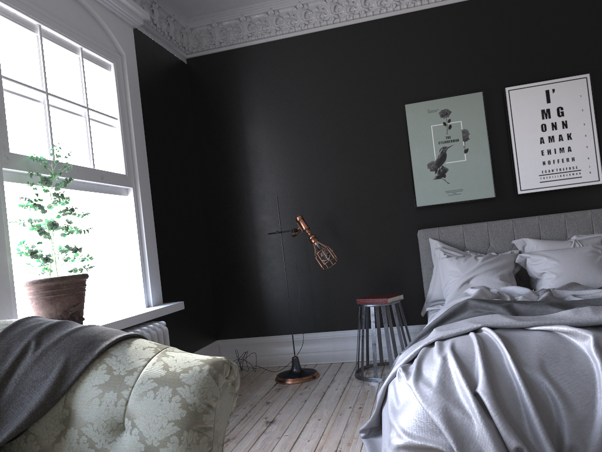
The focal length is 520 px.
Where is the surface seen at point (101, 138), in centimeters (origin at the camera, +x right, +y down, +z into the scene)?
(-151, -75, 397)

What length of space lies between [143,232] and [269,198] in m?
1.73

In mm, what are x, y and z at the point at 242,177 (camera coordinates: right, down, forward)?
(-648, -652, 5771)

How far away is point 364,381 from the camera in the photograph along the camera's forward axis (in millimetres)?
4668

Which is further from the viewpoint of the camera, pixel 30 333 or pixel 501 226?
pixel 501 226

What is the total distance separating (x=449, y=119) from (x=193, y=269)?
9.94 ft

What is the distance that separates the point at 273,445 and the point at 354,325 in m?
2.28

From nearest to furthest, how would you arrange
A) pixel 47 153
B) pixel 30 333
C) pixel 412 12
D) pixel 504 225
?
pixel 30 333, pixel 47 153, pixel 504 225, pixel 412 12

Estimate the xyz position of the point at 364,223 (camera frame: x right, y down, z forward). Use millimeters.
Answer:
(664, -137, 5474)

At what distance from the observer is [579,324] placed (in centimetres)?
280

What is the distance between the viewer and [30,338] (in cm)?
170

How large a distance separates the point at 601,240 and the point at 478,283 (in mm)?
1274

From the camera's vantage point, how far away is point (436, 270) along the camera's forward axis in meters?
5.00

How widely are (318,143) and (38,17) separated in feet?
9.60

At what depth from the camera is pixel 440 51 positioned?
5287 millimetres

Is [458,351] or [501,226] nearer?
[458,351]

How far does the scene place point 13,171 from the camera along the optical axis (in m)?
3.07

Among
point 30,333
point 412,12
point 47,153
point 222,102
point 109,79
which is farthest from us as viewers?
point 222,102

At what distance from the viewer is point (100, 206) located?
4.44 metres

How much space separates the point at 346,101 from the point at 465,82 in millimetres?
1206

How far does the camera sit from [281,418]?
3913 mm

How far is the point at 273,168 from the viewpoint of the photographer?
569 cm

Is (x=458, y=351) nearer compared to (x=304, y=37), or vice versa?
(x=458, y=351)
